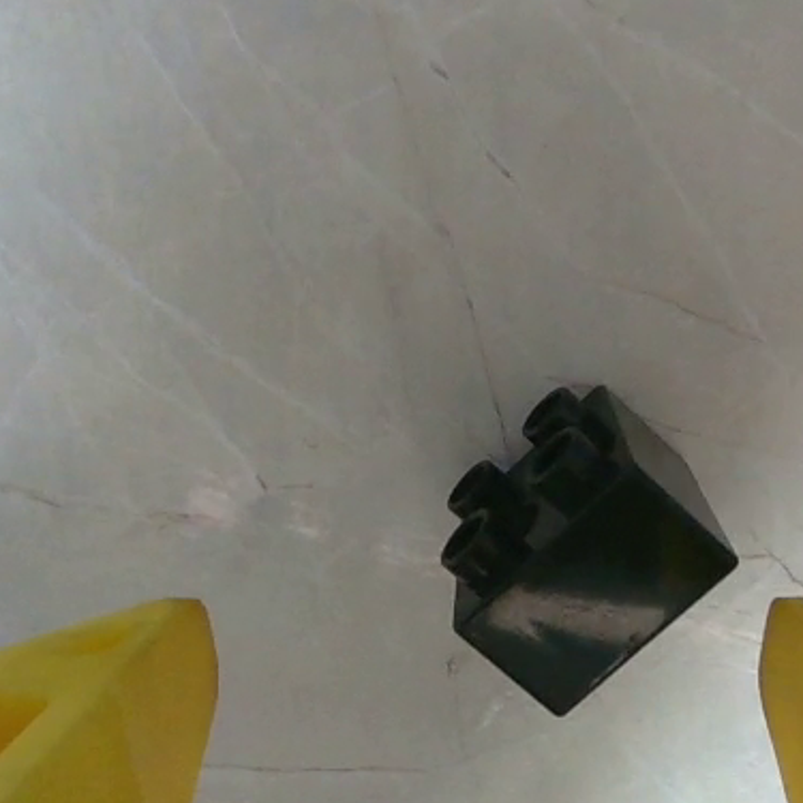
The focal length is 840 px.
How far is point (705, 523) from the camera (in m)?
0.103
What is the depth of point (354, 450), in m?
0.132
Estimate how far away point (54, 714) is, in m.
0.066
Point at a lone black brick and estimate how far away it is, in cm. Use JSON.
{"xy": [589, 551], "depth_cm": 10.2}
